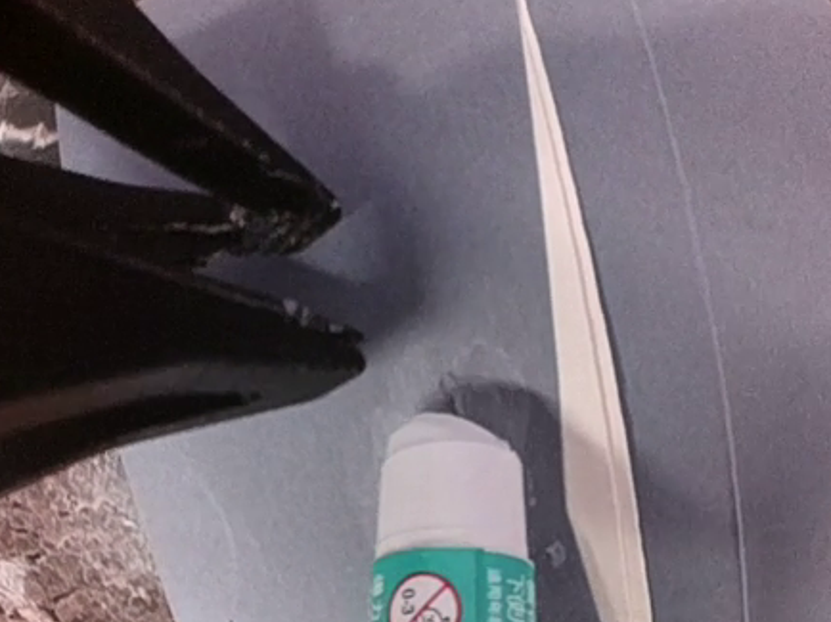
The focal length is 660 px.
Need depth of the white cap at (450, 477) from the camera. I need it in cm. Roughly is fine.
9 cm

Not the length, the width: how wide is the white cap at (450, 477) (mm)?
20 mm

